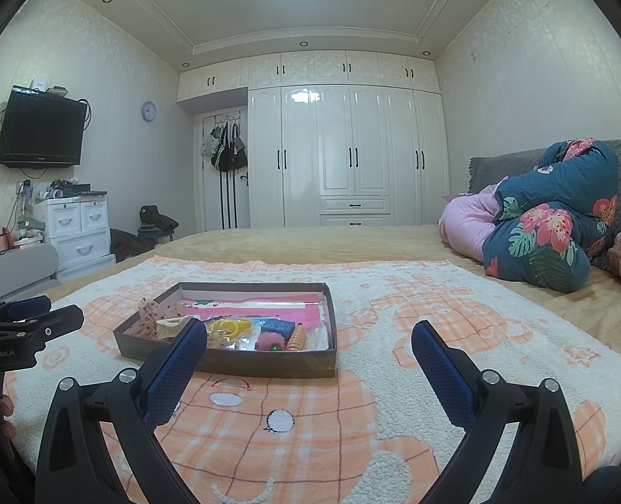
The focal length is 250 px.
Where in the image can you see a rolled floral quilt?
(551, 229)

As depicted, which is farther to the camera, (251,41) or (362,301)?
(251,41)

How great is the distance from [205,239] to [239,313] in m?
1.067

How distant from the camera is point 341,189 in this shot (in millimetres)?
2757

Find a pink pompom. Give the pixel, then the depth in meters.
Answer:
[270, 341], 0.287 meters

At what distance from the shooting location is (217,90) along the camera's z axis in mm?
2538

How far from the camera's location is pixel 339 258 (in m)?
0.836

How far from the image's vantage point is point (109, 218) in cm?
171.7

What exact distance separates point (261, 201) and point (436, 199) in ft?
6.726

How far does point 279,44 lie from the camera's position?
225.8cm

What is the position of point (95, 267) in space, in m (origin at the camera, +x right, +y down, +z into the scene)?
(-1.400, 0.098, 1.212)

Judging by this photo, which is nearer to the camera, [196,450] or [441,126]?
[196,450]

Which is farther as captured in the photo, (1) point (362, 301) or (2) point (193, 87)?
(2) point (193, 87)

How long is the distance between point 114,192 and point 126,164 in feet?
1.090

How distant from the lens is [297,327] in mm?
338

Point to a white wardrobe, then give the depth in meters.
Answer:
[345,154], 2.676 meters

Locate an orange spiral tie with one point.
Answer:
[298,337]

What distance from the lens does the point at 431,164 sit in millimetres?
2629

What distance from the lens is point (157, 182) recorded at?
7.991 feet

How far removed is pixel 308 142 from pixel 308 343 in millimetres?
2714

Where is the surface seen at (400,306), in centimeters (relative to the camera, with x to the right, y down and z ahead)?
(16.1, 9.8, 42.6)
